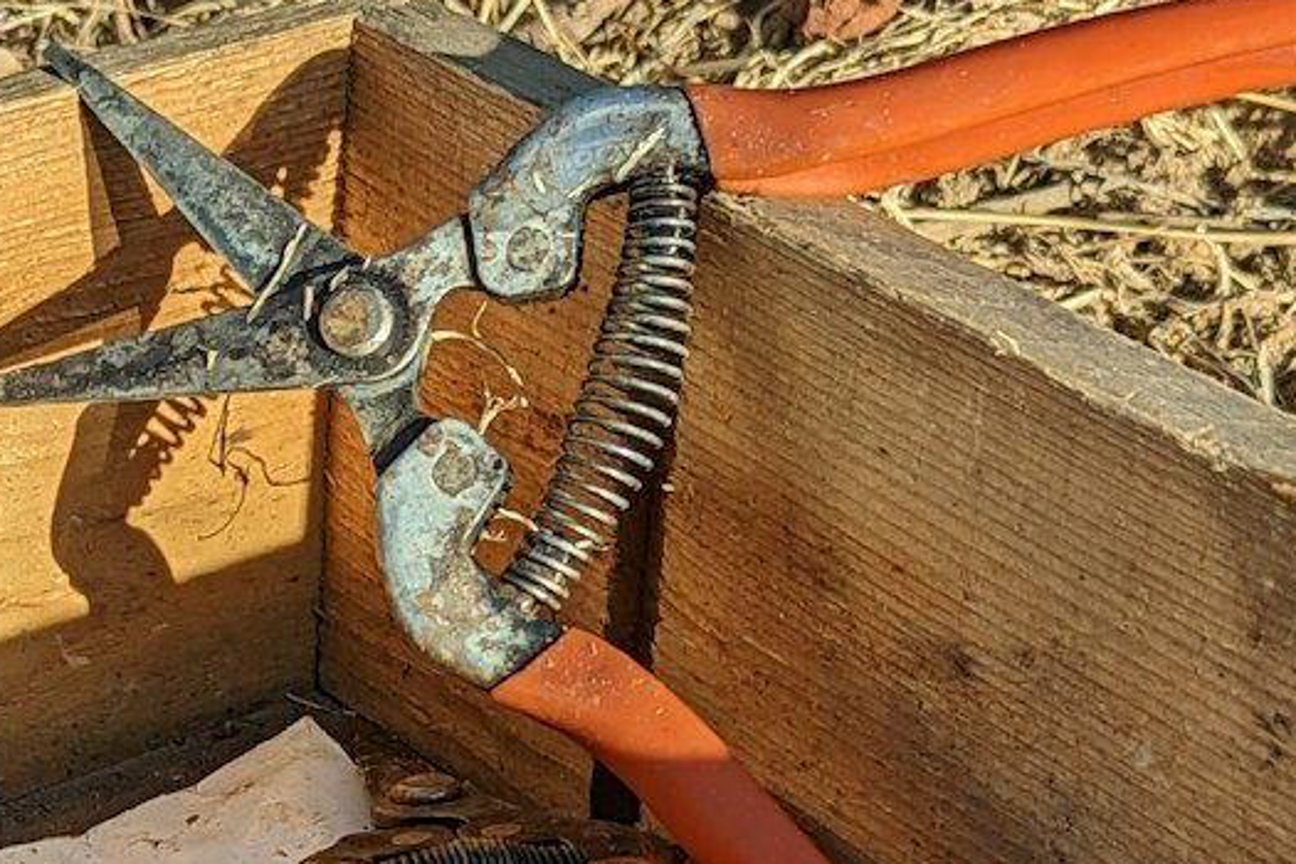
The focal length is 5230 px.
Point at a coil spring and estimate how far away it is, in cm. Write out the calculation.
Position in the image: (618, 396)
Edges: (549, 613), (687, 169)
Size in the image = √((687 - 549)² + (613 - 169)²) = 465 px
Real size ≈ 5.1 cm
Depth = focal length · real size / size in the image = 5230 · 5.1 / 465 = 57.4 cm
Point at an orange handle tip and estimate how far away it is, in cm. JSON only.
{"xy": [1075, 82], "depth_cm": 57.7}
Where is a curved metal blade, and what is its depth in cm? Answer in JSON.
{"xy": [164, 364], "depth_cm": 58.9}
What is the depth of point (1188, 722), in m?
0.556
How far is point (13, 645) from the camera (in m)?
0.643
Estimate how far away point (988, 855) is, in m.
0.585
